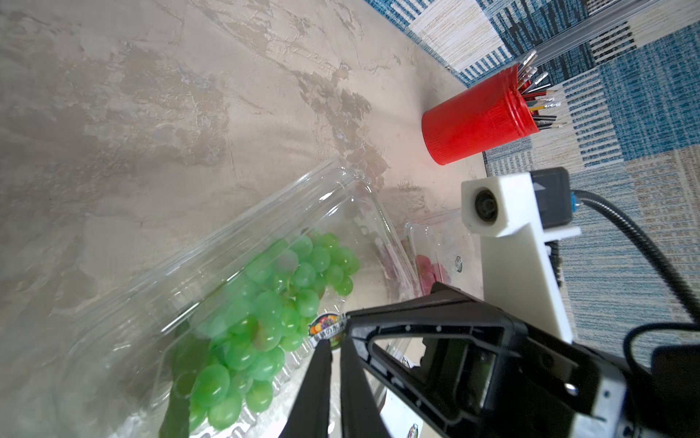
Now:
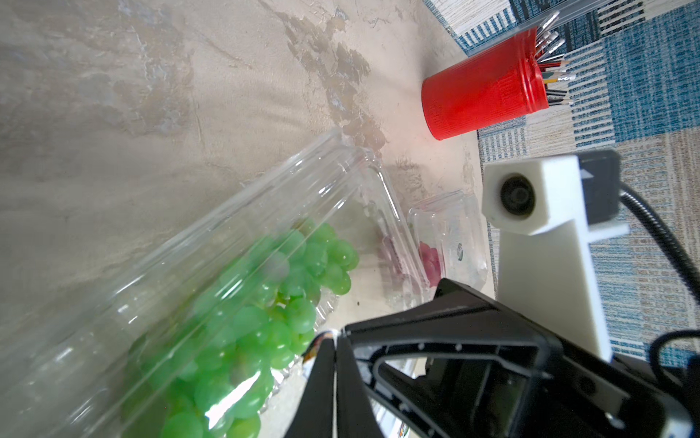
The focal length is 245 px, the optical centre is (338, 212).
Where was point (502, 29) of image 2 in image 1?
[500, 63]
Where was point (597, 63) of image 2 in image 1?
[595, 88]
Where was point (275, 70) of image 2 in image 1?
[290, 114]
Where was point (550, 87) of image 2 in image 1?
[540, 113]
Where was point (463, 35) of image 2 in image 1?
[463, 71]
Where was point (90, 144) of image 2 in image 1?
[159, 172]
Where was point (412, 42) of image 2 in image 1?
[411, 82]
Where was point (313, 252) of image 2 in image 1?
[318, 253]
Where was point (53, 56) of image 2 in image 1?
[140, 115]
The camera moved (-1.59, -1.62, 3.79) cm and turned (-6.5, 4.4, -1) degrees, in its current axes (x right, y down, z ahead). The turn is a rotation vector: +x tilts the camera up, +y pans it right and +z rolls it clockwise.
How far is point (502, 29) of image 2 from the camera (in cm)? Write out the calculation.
Match in image 1: (500, 63)
Lens distortion: small, but non-square pixels can throw off triangulation
Estimated depth ~ 61.9 cm
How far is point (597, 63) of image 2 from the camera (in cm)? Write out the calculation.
Match in image 1: (595, 88)
Lens distortion: small, but non-square pixels can throw off triangulation
Estimated depth ~ 54.1 cm
